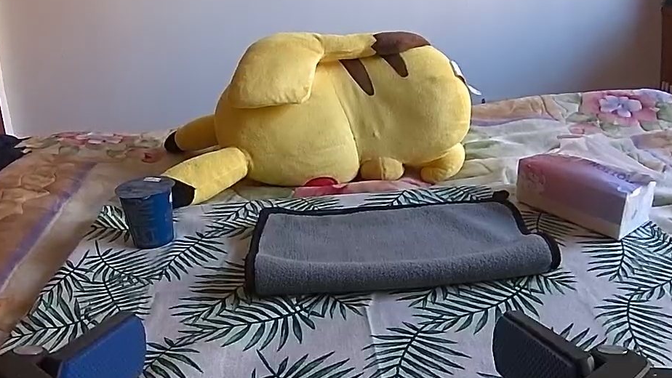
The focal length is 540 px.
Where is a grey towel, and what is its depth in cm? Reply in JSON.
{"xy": [445, 243], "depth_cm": 53.2}
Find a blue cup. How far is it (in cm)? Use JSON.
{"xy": [145, 200], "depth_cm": 55.7}
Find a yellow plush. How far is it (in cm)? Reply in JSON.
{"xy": [308, 105], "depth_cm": 74.9}
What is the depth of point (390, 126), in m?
0.773
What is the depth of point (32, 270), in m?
0.551
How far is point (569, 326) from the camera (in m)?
0.401
